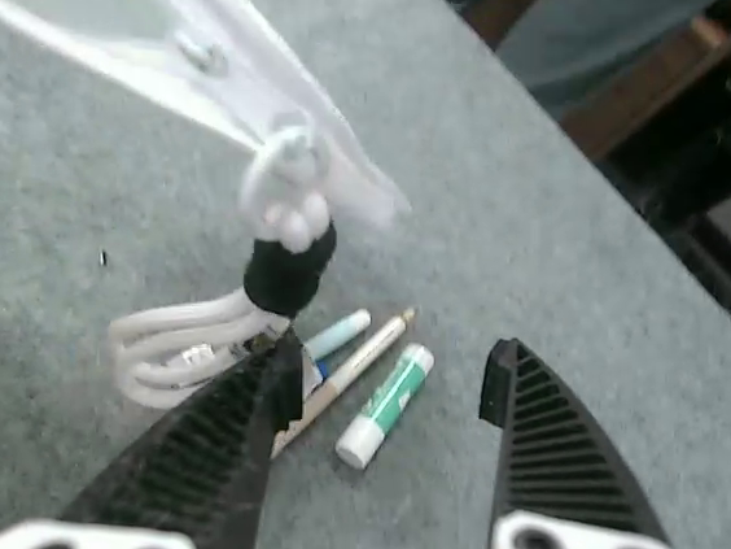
Input: Compute the depth of the point at (106, 380) in camera coordinates. Measure in millimeters. Roughly is fine. Digits only.
Output: 298
Input: What is the distance between the point at (430, 142) and the point at (547, 409), measured point to point? Measure in millimeters. Roughly is fine. Digits only.
Output: 379
Input: If I'm looking through this camera, how far away is the point at (192, 178)? Measure in millimeters. Roughly is fine. Digits only.
Output: 365
Input: Where along the depth axis is the point at (459, 426), counting from the camera? Measure in millimeters. Roughly is fine. Digits only.
Output: 362
